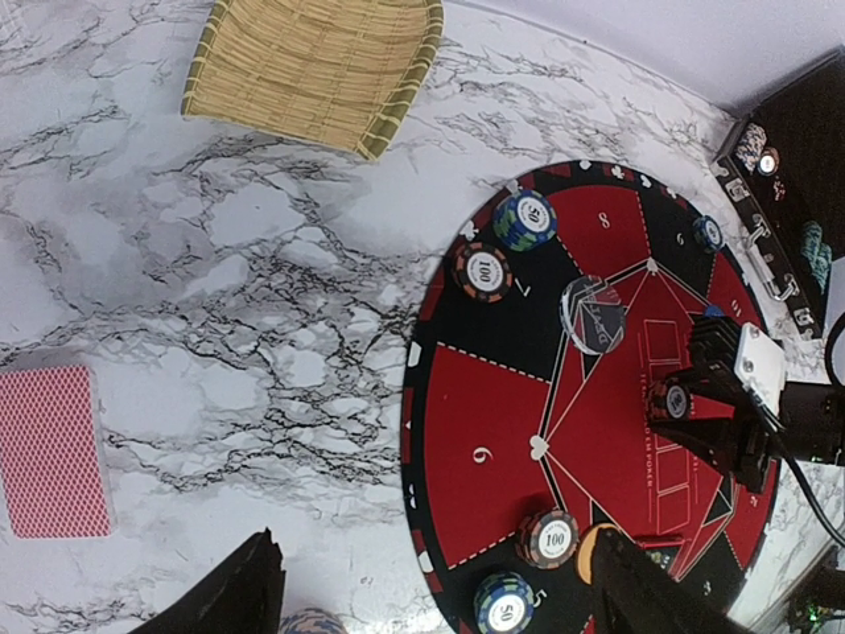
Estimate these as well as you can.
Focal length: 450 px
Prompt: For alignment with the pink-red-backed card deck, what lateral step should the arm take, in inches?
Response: 7.8 inches to the left

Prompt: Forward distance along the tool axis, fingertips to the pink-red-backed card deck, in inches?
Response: 2.6 inches

